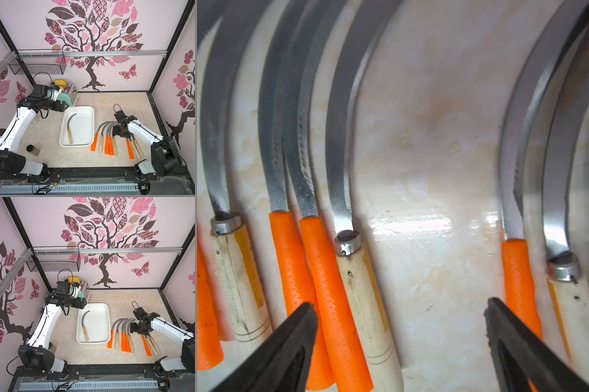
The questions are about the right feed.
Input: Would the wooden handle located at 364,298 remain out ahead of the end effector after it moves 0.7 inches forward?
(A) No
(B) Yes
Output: (B) Yes
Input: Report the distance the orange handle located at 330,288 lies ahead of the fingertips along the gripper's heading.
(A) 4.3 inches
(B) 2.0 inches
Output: (B) 2.0 inches
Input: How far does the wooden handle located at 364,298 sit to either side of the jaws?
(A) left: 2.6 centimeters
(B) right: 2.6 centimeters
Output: (A) left: 2.6 centimeters
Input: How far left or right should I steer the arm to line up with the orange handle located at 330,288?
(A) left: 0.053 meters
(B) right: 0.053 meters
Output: (A) left: 0.053 meters
